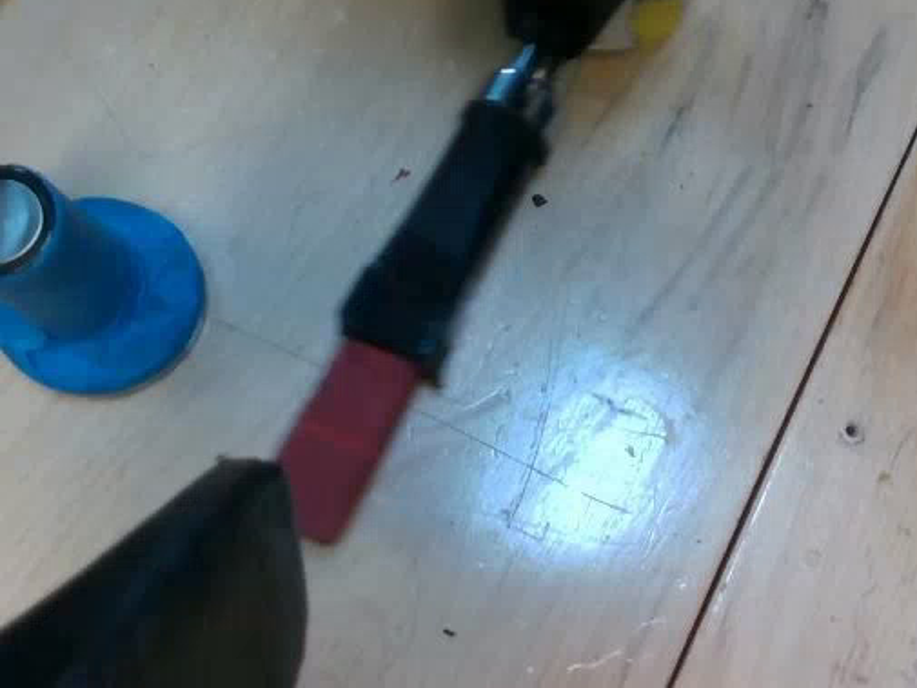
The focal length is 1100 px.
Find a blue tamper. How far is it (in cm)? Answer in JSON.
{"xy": [91, 289], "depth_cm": 24.9}
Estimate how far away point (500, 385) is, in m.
0.294
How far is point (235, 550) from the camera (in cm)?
10.1
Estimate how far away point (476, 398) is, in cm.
29.3
